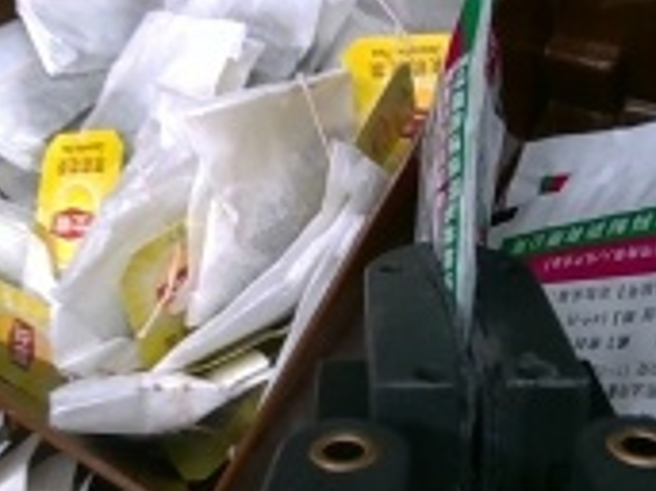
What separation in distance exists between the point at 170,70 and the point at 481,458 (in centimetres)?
11.6

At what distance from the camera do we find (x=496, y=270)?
4.05 inches

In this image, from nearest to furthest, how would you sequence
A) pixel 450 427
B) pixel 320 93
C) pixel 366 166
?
pixel 450 427
pixel 366 166
pixel 320 93

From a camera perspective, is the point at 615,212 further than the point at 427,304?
Yes

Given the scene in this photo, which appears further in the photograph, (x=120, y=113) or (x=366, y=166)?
(x=120, y=113)

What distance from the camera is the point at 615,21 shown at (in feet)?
0.547

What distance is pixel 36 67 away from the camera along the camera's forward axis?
7.64 inches

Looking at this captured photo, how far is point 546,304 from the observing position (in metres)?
0.091

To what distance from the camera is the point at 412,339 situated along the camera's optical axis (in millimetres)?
86

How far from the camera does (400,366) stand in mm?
81

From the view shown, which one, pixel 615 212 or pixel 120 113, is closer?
pixel 615 212

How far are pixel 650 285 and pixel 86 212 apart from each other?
0.108m

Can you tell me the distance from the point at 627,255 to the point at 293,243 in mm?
60

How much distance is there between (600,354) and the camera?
134mm

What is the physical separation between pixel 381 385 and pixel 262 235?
8.2cm

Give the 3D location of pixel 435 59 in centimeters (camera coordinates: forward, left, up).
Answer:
(17.1, -2.2, 3.8)

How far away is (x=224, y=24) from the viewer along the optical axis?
0.170 meters

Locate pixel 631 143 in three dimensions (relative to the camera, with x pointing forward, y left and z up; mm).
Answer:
(161, -60, 20)

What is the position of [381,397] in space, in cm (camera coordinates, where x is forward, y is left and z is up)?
(7.7, -0.5, -1.4)

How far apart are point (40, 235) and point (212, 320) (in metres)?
0.049

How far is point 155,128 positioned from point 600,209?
8.4 cm

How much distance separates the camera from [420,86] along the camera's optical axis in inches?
6.42

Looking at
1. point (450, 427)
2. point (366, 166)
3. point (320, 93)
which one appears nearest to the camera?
point (450, 427)
